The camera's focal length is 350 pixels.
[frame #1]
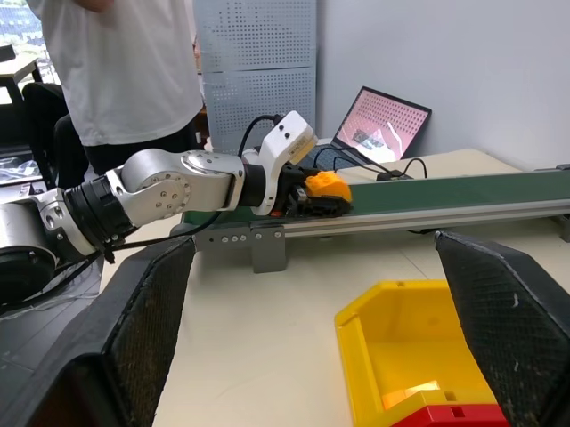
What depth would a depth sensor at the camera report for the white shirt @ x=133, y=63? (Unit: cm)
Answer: roughly 88 centimetres
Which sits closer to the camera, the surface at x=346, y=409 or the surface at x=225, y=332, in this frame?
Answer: the surface at x=346, y=409
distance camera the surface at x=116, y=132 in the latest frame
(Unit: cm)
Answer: roughly 91 centimetres
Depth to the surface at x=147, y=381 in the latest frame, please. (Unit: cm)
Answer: roughly 7 centimetres
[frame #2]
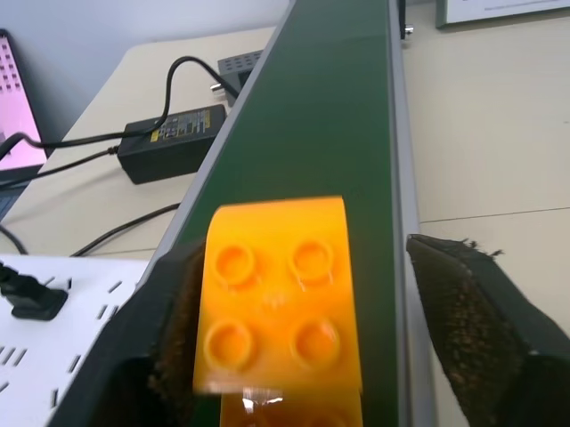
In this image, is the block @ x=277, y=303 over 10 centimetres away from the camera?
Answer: no
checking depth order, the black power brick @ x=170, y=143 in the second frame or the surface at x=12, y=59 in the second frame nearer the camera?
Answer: the black power brick @ x=170, y=143 in the second frame
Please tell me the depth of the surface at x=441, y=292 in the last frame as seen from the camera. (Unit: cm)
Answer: roughly 8 centimetres
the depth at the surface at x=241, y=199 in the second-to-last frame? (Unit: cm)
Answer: roughly 39 centimetres
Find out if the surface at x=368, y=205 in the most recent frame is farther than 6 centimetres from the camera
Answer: yes
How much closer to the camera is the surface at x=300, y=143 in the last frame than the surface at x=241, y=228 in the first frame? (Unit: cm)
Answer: 24 centimetres
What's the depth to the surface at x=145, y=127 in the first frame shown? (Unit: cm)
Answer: roughly 91 centimetres
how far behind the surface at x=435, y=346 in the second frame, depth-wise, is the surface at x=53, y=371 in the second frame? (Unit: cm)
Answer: roughly 8 centimetres
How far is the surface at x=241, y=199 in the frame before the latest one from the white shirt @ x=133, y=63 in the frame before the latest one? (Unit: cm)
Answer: roughly 69 centimetres
